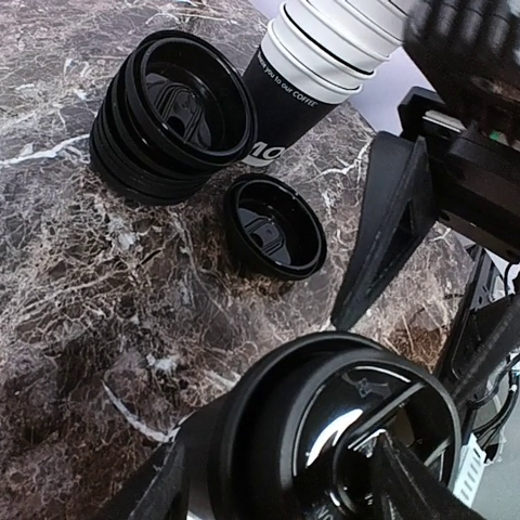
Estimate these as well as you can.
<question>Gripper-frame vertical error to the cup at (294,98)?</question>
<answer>Up 9.3 cm</answer>
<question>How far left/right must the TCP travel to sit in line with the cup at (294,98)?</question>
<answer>Right 1.2 cm</answer>
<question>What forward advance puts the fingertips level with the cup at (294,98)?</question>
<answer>20.9 cm</answer>
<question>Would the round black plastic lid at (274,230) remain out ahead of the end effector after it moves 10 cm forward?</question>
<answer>Yes</answer>
